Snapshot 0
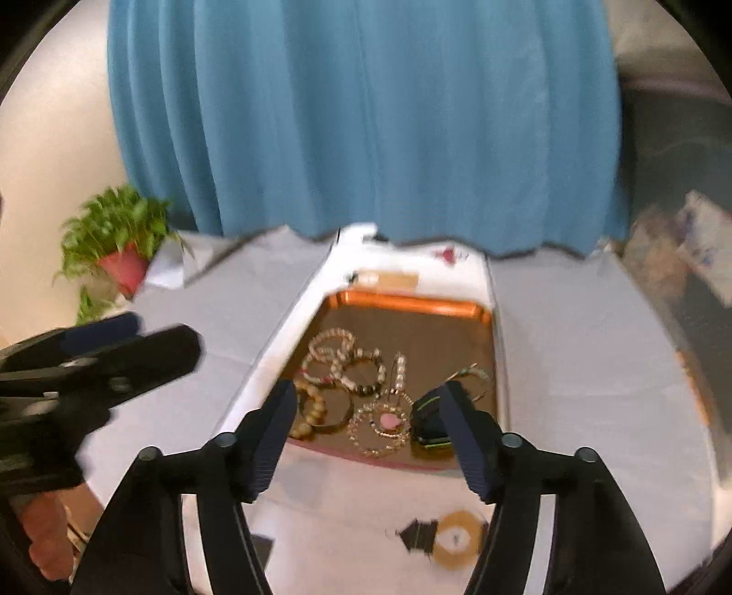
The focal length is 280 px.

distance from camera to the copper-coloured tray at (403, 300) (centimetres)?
42.5cm
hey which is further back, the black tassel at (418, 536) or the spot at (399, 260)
the spot at (399, 260)
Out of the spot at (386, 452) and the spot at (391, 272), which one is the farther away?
the spot at (391, 272)
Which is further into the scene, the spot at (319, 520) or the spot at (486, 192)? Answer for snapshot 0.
the spot at (486, 192)
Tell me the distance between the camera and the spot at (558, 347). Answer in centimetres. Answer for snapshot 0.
31.6cm
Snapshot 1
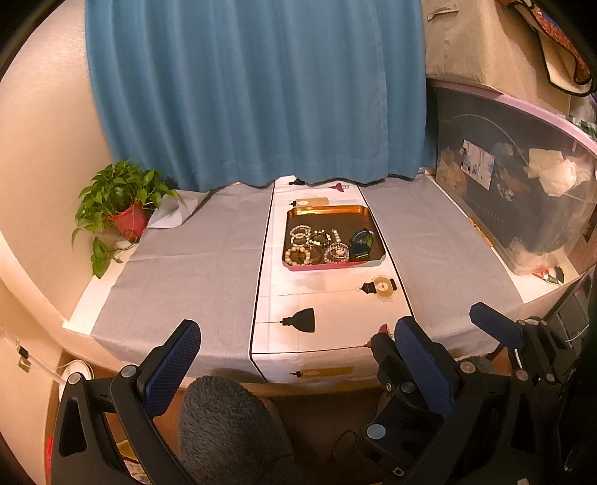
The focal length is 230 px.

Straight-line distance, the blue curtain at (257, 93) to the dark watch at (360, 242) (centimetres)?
59.3cm
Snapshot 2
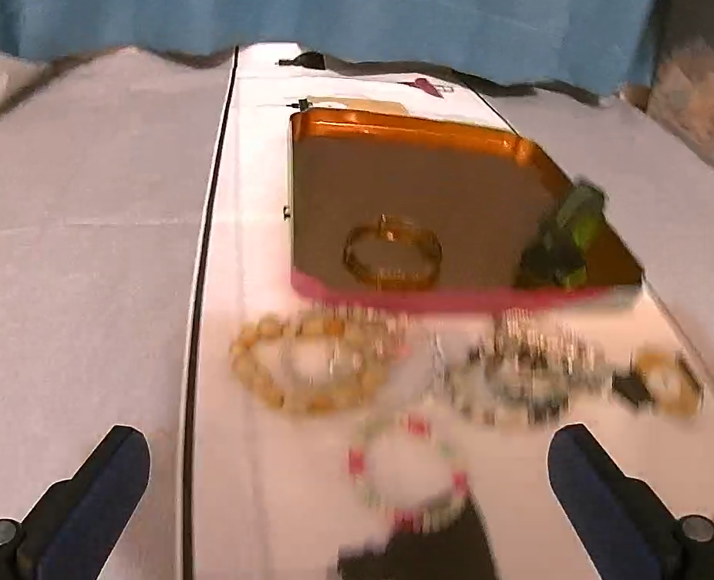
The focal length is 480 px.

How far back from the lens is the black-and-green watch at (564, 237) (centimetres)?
28.8cm
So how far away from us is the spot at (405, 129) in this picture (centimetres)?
44.9cm
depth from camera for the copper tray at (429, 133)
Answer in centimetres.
45.1cm
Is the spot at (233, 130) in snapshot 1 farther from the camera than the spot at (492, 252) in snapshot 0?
yes
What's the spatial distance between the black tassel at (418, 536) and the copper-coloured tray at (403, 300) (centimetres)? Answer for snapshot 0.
32.2cm
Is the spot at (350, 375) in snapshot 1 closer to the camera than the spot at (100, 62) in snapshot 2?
yes
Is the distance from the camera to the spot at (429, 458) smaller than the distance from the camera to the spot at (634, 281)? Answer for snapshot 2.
yes
